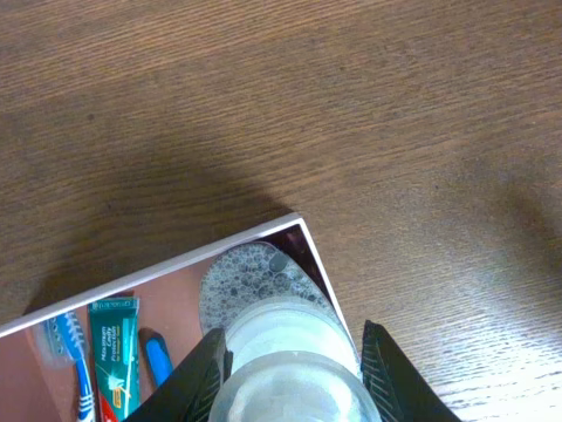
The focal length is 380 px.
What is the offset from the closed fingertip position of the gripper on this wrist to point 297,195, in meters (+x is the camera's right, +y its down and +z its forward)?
(0.011, -0.045, 0.144)

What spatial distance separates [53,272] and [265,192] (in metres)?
0.145

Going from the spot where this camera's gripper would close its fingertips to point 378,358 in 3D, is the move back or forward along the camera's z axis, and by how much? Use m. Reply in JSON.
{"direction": "back", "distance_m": 0.019}

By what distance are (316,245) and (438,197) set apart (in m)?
0.082

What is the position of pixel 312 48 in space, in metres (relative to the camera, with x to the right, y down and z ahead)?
(0.019, -0.101, 0.236)

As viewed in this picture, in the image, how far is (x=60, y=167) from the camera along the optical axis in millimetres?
238

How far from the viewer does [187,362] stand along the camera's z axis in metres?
0.074

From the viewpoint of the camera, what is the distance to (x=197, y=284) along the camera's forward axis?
0.238 m

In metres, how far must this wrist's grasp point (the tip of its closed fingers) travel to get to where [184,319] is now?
0.161

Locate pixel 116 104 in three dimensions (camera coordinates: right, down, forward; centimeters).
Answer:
(-10.3, -6.7, 23.7)

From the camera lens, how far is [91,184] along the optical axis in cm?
23.9

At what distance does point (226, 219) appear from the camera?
239 millimetres

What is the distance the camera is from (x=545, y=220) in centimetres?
23.8

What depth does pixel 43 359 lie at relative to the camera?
0.241 meters

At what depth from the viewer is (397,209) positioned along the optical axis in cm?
23.9

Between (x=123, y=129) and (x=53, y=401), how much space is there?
0.588 feet

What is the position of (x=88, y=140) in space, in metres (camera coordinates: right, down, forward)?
(-0.122, -0.045, 0.238)

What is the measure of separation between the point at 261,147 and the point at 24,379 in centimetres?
20.0

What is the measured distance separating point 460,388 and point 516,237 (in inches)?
4.04

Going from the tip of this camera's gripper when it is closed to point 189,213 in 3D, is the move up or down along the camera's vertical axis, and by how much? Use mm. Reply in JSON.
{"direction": "up", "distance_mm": 33}

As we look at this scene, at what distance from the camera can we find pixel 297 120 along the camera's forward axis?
0.238 meters

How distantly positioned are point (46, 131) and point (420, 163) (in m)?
0.237
